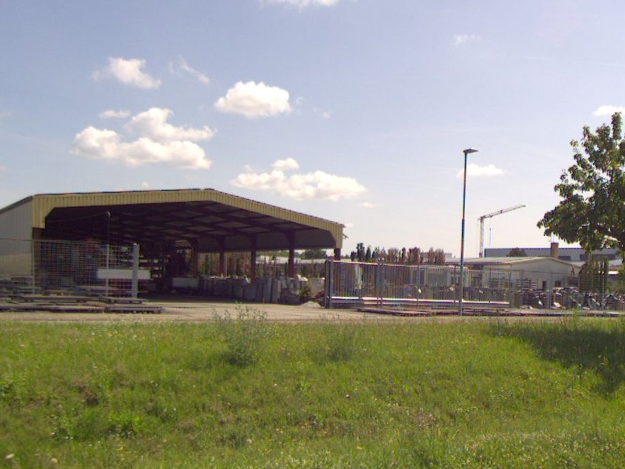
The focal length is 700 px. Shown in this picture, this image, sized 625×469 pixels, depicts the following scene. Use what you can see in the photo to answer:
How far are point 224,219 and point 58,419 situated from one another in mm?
37250

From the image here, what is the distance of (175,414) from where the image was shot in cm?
752

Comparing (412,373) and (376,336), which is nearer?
(412,373)

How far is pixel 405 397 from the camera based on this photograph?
8.68 m

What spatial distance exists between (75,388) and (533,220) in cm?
960

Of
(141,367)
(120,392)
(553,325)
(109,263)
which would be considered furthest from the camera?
(109,263)

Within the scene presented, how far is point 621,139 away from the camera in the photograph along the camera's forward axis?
45.0 feet

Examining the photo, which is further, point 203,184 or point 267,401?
point 203,184

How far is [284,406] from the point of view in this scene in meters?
7.95

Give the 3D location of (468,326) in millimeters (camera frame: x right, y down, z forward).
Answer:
(2954, 1682, 12927)

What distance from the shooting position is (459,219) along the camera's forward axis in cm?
2800

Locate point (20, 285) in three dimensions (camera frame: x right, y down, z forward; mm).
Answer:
(-9984, 1773, 25233)

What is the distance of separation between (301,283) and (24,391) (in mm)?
26819

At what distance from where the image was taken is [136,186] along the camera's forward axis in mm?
31166

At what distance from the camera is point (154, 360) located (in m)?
8.54

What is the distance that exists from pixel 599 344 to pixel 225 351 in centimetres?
692

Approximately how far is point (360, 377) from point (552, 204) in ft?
22.9

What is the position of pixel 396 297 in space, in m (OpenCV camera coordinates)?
(4.03, 2.89, 32.77)

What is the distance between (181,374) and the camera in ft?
26.9

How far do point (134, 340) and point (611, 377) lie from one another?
7.15m

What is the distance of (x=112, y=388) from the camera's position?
7697 millimetres

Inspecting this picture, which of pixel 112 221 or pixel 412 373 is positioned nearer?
pixel 412 373

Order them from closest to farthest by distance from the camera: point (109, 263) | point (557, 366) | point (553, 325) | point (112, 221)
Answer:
point (557, 366)
point (553, 325)
point (109, 263)
point (112, 221)
